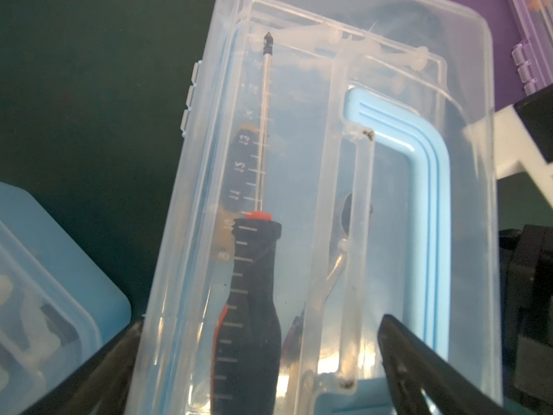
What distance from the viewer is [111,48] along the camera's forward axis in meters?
0.196

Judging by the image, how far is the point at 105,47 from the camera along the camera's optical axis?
195 mm

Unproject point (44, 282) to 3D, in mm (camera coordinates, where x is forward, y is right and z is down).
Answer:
(110, -116, 35)

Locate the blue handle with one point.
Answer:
[430,215]

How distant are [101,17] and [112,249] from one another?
0.195 m

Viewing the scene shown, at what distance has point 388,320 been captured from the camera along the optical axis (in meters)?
0.094

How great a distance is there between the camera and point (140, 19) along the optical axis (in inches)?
8.05

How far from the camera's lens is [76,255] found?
0.158 metres

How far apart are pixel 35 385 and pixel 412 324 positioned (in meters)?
0.198

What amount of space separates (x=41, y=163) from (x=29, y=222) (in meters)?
0.065

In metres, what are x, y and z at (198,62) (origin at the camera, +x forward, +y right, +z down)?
(0.208, -0.072, -0.125)

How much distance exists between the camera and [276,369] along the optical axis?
0.349 feet

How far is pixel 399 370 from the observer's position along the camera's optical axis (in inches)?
3.45

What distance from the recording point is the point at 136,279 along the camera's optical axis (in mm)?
179

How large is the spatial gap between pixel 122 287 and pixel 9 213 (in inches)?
3.25

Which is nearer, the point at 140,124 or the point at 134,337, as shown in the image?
the point at 134,337

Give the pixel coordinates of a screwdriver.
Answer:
(254, 287)

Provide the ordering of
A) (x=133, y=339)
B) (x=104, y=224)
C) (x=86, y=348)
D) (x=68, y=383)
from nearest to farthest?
(x=68, y=383) < (x=133, y=339) < (x=86, y=348) < (x=104, y=224)

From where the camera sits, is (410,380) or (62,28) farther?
(62,28)
